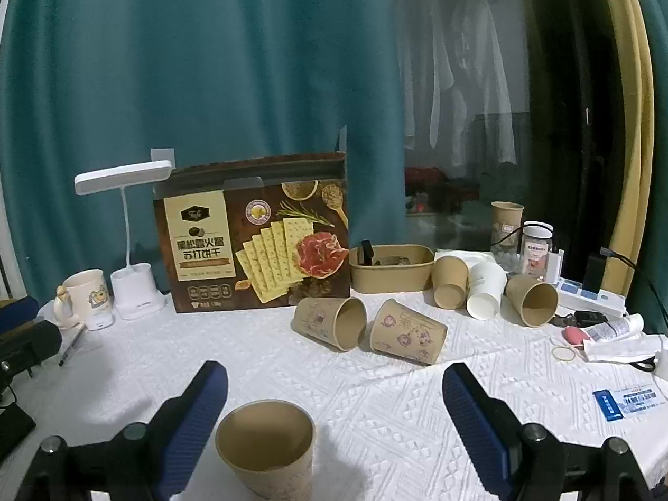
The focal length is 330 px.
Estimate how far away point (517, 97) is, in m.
1.020
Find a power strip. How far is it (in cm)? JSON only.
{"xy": [590, 298], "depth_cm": 44.1}
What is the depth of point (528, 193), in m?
1.096
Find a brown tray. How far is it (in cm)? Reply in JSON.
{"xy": [392, 269], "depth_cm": 57.8}
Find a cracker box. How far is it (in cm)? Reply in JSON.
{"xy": [257, 235], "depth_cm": 51.8}
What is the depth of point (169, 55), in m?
0.461
